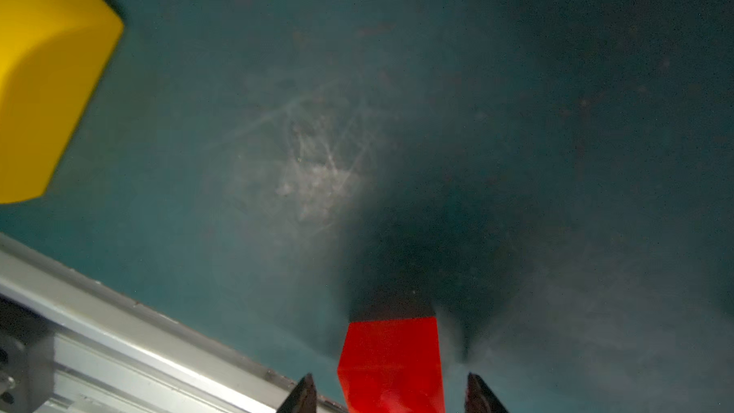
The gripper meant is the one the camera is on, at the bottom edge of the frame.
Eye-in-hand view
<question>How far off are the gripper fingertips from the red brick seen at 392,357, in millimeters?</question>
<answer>21 millimeters.</answer>
